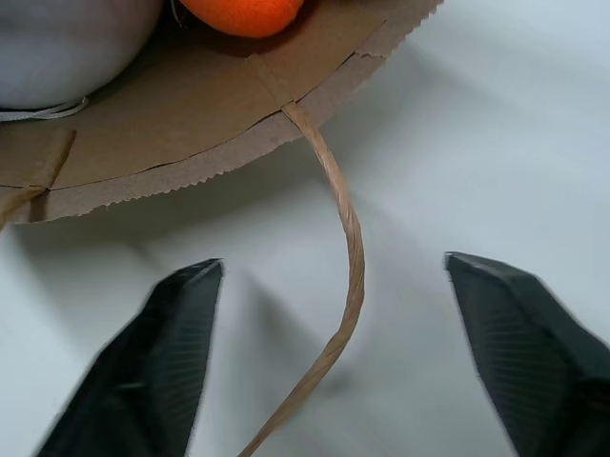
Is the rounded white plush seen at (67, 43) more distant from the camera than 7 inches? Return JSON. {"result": false}
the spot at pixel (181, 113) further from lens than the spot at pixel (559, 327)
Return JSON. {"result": true}
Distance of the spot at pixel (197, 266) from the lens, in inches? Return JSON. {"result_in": 3.6}
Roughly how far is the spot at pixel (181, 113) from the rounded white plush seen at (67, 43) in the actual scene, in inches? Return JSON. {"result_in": 1.7}
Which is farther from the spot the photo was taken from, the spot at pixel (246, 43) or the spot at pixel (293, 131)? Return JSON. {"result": "spot at pixel (246, 43)"}
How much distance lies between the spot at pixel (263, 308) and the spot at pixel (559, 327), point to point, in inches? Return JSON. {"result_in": 3.4}
